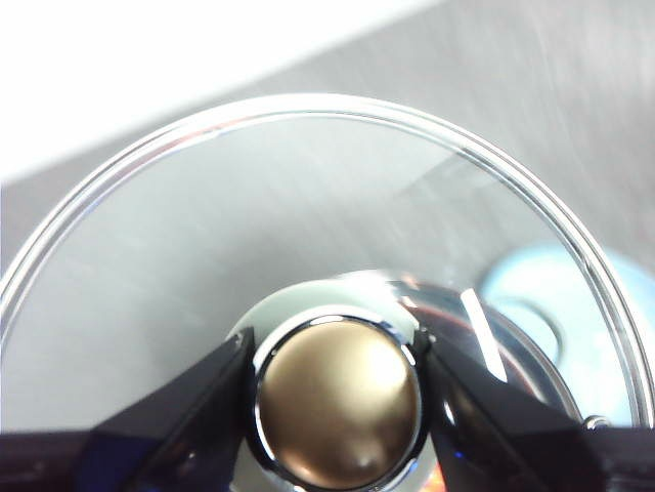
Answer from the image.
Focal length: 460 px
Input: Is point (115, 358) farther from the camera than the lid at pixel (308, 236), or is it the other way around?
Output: the lid at pixel (308, 236)
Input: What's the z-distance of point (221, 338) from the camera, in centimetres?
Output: around 49.1 centimetres
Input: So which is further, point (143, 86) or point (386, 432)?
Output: point (143, 86)
